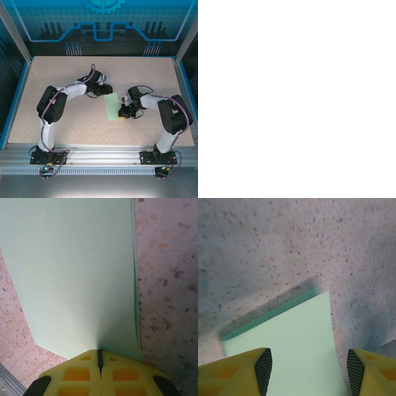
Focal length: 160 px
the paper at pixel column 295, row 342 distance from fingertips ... 57 millimeters
